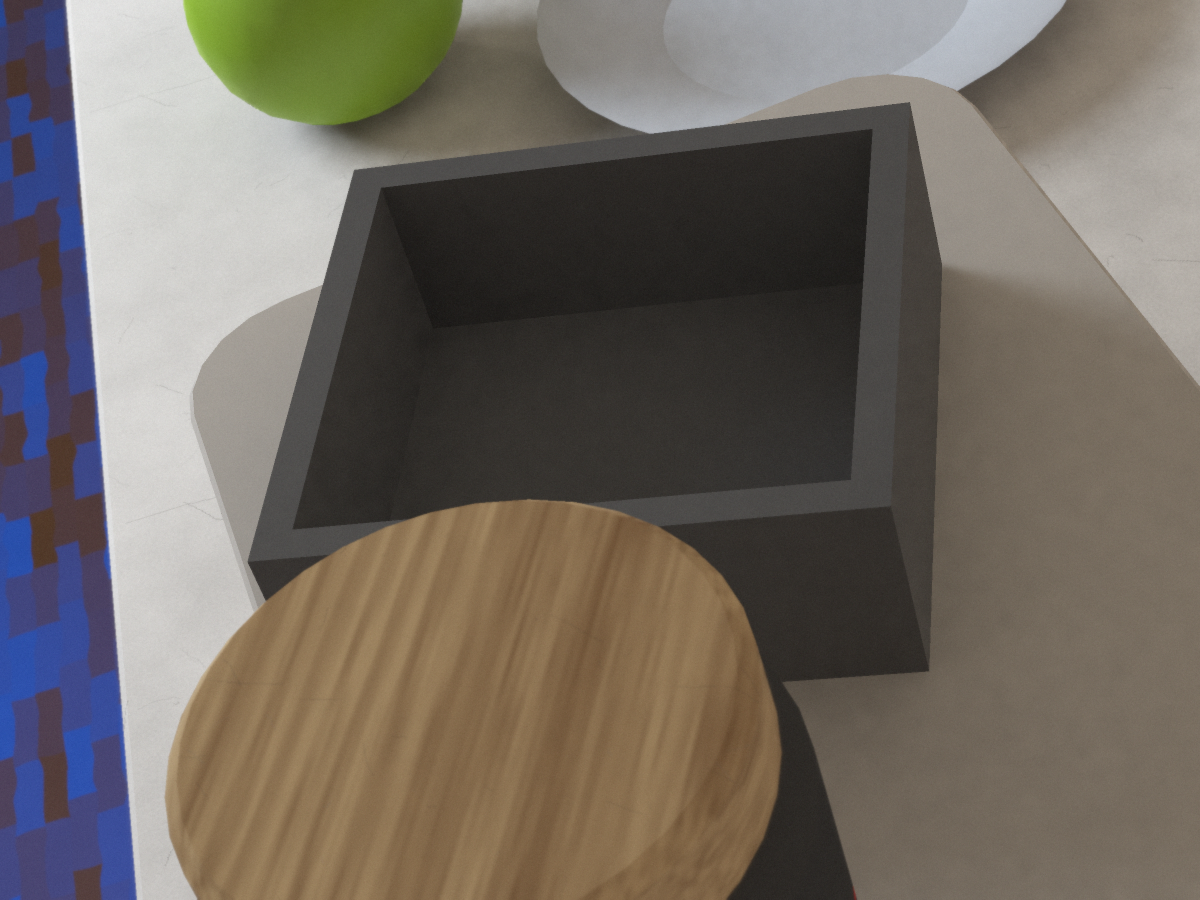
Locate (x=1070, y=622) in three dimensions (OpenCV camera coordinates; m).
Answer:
(0.072, 0.026, 0.419)

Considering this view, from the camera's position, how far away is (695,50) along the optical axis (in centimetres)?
81.4

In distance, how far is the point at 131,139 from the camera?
85.9 cm

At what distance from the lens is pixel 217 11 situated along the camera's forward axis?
793 millimetres

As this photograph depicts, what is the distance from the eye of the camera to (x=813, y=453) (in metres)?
0.454

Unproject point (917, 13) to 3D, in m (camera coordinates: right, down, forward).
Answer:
(0.093, -0.128, 0.802)

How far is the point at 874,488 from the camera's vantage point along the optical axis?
0.397m

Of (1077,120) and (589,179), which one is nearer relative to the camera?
(589,179)

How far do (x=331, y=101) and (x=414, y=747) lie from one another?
0.544m

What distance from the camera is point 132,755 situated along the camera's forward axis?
666mm

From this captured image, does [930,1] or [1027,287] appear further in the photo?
[930,1]

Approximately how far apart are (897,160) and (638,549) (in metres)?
0.174

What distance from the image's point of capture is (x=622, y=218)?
1.566 feet

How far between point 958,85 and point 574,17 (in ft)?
0.432

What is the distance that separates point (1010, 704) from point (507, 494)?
0.325 feet

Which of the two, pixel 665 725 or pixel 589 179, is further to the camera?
pixel 589 179

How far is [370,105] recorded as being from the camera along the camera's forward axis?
31.95 inches
